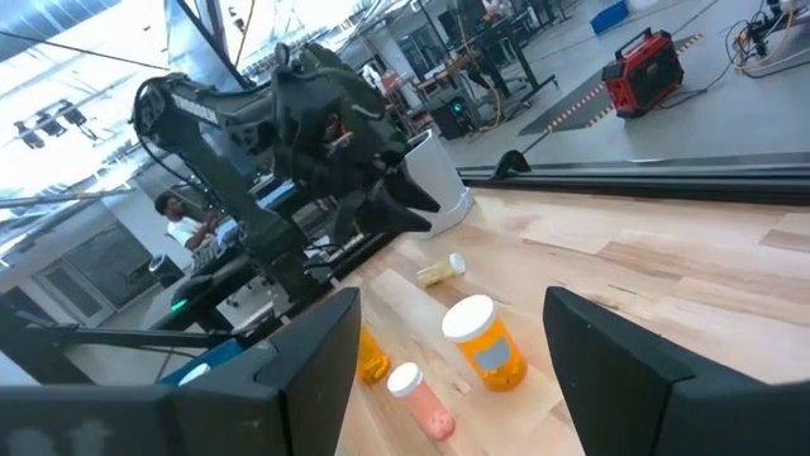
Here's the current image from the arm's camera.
Q: Check whether the width of the white cap at (468, 321) is under 1 in. (Y/N)
A: N
Q: From where this photo was taken, how far away is the narrow bottle at (409, 386)?
A: 11.7 in
